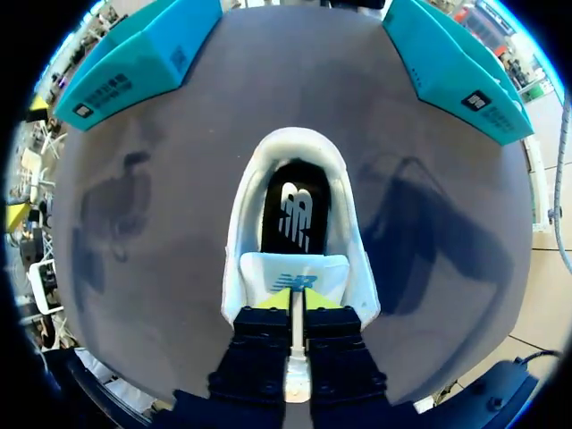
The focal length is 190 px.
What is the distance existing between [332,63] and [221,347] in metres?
0.454

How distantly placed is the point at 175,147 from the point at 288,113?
0.160m

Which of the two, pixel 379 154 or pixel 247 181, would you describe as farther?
pixel 379 154

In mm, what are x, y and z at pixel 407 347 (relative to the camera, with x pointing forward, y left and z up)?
(211, -173, -203)

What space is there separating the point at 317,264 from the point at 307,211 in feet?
0.208

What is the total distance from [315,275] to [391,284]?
16.1 cm

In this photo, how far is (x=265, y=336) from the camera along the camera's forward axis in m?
0.068

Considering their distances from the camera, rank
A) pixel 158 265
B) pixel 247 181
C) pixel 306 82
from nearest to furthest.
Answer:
pixel 247 181 < pixel 158 265 < pixel 306 82

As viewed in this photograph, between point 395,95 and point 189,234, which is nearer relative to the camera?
point 189,234

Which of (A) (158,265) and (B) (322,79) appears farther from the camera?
(B) (322,79)

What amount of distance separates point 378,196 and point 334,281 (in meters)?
0.149

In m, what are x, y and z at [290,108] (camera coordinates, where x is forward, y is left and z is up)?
(0.215, 0.011, 0.145)

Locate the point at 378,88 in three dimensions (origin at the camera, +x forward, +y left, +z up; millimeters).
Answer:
(225, -127, 208)

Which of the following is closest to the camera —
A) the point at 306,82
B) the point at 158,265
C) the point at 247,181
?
the point at 247,181

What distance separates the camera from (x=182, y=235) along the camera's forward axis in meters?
0.201

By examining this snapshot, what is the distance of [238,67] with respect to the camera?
8.42 inches

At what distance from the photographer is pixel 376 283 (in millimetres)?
212

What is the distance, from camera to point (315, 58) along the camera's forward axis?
0.728ft

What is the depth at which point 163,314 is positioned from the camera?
0.194 meters

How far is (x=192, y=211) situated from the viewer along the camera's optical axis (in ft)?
0.666

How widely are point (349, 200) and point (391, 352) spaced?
25.9cm

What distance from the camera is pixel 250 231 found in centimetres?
13.2

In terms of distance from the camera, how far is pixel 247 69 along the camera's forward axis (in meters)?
0.215
